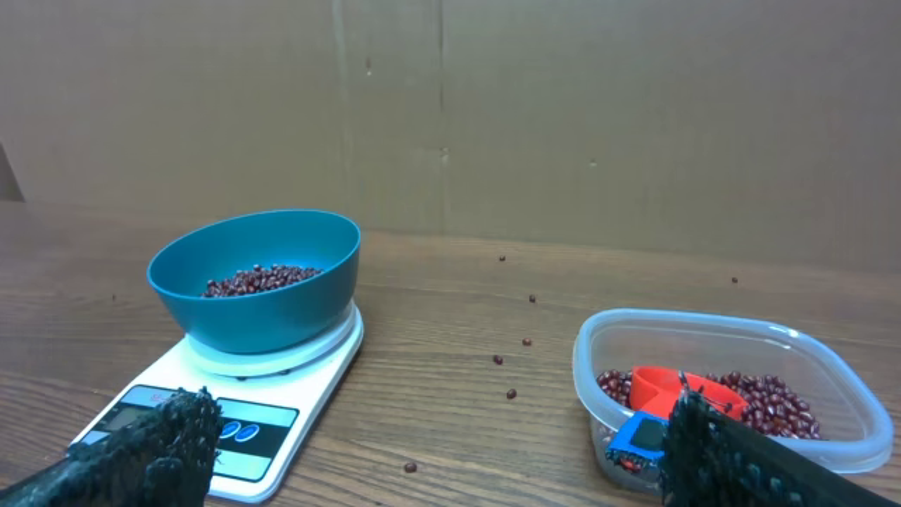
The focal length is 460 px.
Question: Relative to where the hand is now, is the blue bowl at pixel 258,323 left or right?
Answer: Left

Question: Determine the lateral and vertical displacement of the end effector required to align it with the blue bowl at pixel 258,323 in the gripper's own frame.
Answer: 13.4 cm to the left and 10.8 cm down

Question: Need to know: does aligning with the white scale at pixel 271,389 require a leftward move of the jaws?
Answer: Yes

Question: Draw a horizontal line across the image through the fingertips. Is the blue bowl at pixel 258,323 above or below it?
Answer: Above

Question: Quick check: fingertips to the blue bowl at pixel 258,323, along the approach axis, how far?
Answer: 19.9 cm

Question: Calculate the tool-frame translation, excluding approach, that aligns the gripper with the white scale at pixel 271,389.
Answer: 13.2 cm to the left and 16.3 cm down

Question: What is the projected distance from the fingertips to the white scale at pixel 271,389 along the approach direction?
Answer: 19.3 cm

